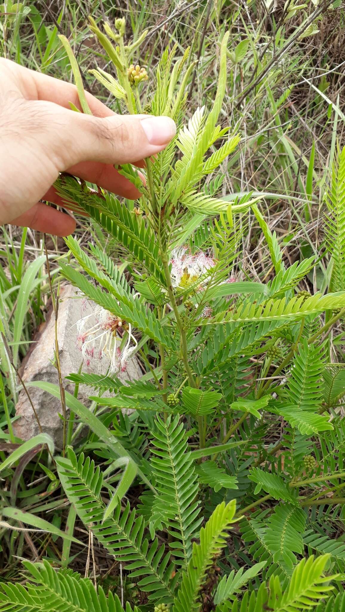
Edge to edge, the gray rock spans 11 centimeters.
